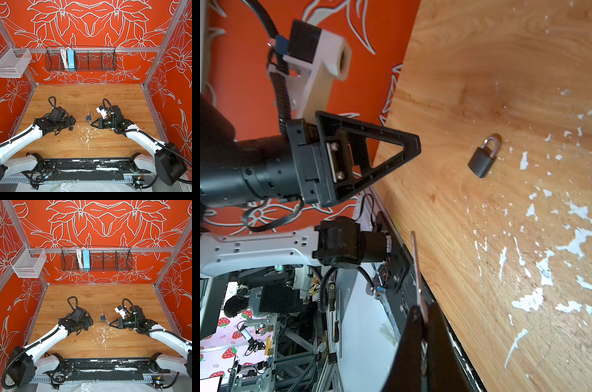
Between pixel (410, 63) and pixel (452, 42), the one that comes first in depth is pixel (452, 42).
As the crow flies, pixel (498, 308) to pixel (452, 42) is 421 millimetres.
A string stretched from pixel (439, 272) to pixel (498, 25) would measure 356 millimetres.
